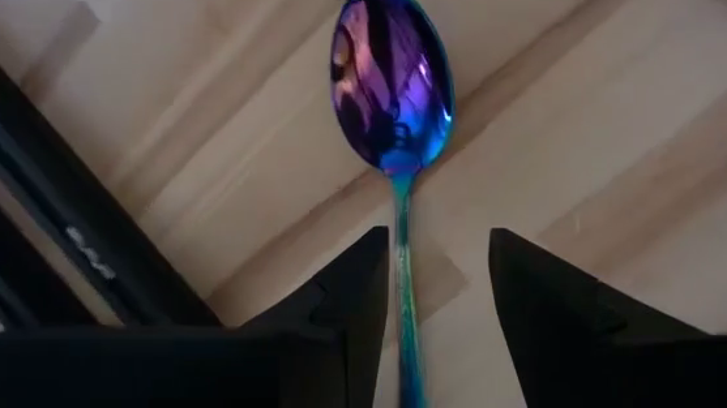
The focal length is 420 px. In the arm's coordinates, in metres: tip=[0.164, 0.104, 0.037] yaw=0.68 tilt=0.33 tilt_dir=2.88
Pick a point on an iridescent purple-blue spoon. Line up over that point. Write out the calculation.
Iridescent purple-blue spoon: at (393, 74)
Going straight down, the gripper lands at: (461, 215)
Offset right in the picture ≈ -0.020 m
Offset up in the picture ≈ 0.050 m
Picture right, in the arm's axes = (cos(yaw), sin(yaw)) = (cos(0.68), sin(0.68)) = (0.778, 0.629)
Picture up, in the arm's axes = (-sin(yaw), cos(yaw)) = (-0.629, 0.778)
Move = offset right × picture right + offset up × picture up = -0.020 × (0.778, 0.629) + 0.050 × (-0.629, 0.778) = (-0.047, 0.026) m
New position = tip + move = (0.164, 0.104) + (-0.047, 0.026) = (0.117, 0.130) m
Distance to move = √((-0.047)² + 0.026²) = 0.054 m
Already lined up (within 0.02 m)? 0.054 ≥ 0.02, so no
